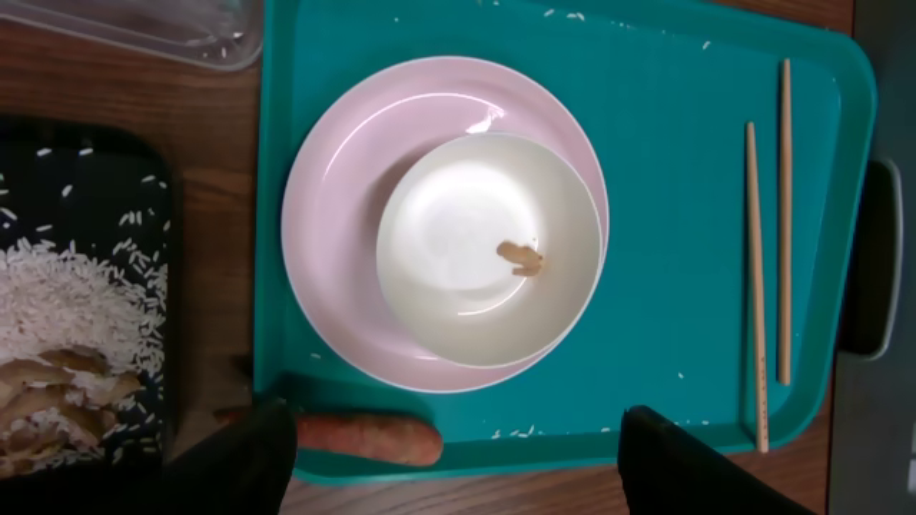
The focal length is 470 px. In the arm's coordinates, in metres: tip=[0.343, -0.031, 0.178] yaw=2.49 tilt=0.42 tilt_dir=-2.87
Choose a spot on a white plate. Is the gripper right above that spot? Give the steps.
White plate: at (337, 215)
Going straight down, the gripper lands at: (379, 286)
Error right in the picture ~ -0.021 m
Error up in the picture ~ 0.037 m
Picture right, in the arm's axes = (cos(yaw), sin(yaw)) = (cos(2.49), sin(2.49)) = (-0.795, 0.606)
Picture up, in the arm's axes = (-sin(yaw), cos(yaw)) = (-0.606, -0.795)
Move = error right * picture right + error up * picture up = -0.021 * (-0.795, 0.606) + 0.037 * (-0.606, -0.795) = (-0.006, -0.042) m
Target = tip + move = (0.343, -0.031) + (-0.006, -0.042) = (0.337, -0.073) m
Length of the move = sqrt((-0.006)**2 + (-0.042)**2) = 0.042 m
Lined up (within 0.02 m)? 0.042 >= 0.02, so no
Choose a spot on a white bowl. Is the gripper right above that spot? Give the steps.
White bowl: at (473, 243)
Going straight down, the gripper lands at: (379, 286)
Error right in the picture ~ 0.056 m
Error up in the picture ~ 0.020 m
Picture right, in the arm's axes = (cos(yaw), sin(yaw)) = (cos(2.49), sin(2.49)) = (-0.795, 0.606)
Picture up, in the arm's axes = (-sin(yaw), cos(yaw)) = (-0.606, -0.795)
Move = error right * picture right + error up * picture up = 0.056 * (-0.795, 0.606) + 0.020 * (-0.606, -0.795) = (-0.057, 0.018) m
Target = tip + move = (0.343, -0.031) + (-0.057, 0.018) = (0.286, -0.013) m
Length of the move = sqrt((-0.057)**2 + 0.018**2) = 0.060 m
Lined up (within 0.02 m)? 0.060 >= 0.02, so no
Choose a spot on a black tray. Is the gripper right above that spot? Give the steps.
Black tray: at (145, 188)
Going straight down, the gripper lands at: (379, 286)
Error right in the picture ~ -0.116 m
Error up in the picture ~ 0.051 m
Picture right, in the arm's axes = (cos(yaw), sin(yaw)) = (cos(2.49), sin(2.49)) = (-0.795, 0.606)
Picture up, in the arm's axes = (-sin(yaw), cos(yaw)) = (-0.606, -0.795)
Move = error right * picture right + error up * picture up = -0.116 * (-0.795, 0.606) + 0.051 * (-0.606, -0.795) = (0.061, -0.111) m
Target = tip + move = (0.343, -0.031) + (0.061, -0.111) = (0.404, -0.142) m
Length of the move = sqrt(0.061**2 + (-0.111)**2) = 0.127 m
Lined up (within 0.02 m)? 0.127 >= 0.02, so no
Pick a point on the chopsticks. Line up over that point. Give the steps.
Chopsticks: at (756, 246)
Going straight down, the gripper lands at: (379, 286)
Error right in the picture ~ 0.272 m
Error up in the picture ~ 0.014 m
Picture right, in the arm's axes = (cos(yaw), sin(yaw)) = (cos(2.49), sin(2.49)) = (-0.795, 0.606)
Picture up, in the arm's axes = (-sin(yaw), cos(yaw)) = (-0.606, -0.795)
Move = error right * picture right + error up * picture up = 0.272 * (-0.795, 0.606) + 0.014 * (-0.606, -0.795) = (-0.225, 0.154) m
Target = tip + move = (0.343, -0.031) + (-0.225, 0.154) = (0.118, 0.123) m
Length of the move = sqrt((-0.225)**2 + 0.154**2) = 0.273 m
Lined up already (within 0.02 m)? 0.273 >= 0.02, so no
